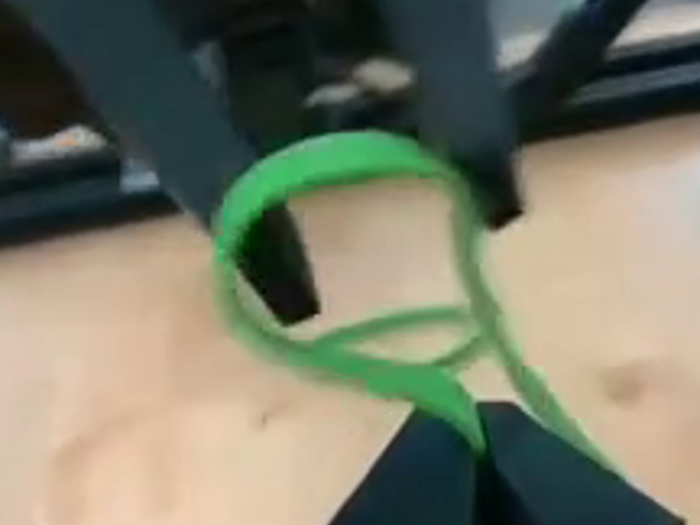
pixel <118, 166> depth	577 millimeters.
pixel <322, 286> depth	465 millimeters.
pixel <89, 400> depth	417 millimeters.
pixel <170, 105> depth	105 millimeters.
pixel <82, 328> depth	466 millimeters.
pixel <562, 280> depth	440 millimeters.
